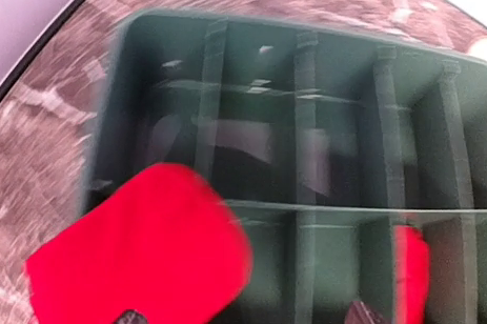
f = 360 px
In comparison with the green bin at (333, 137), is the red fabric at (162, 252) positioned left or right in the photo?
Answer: left
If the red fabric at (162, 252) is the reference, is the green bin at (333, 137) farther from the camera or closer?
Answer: farther
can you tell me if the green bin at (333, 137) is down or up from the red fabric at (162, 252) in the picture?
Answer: up
